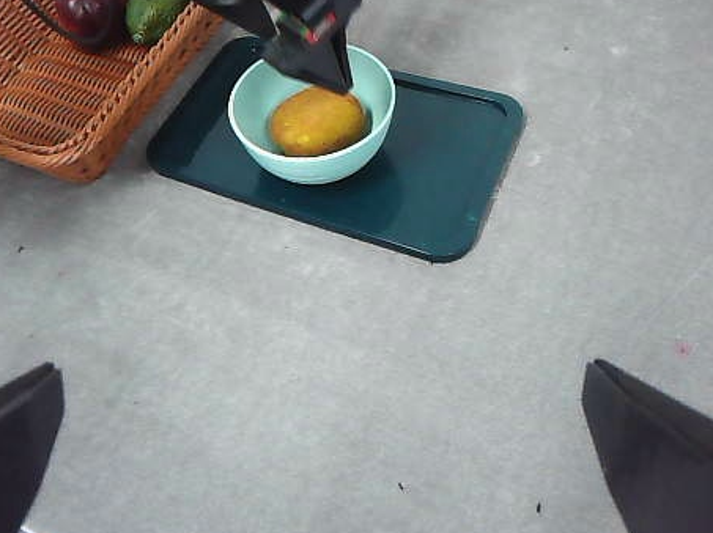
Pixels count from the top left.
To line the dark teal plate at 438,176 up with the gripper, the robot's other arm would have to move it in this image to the left.
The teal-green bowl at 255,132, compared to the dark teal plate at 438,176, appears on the left side in the image.
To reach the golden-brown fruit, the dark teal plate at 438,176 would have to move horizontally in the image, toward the left.
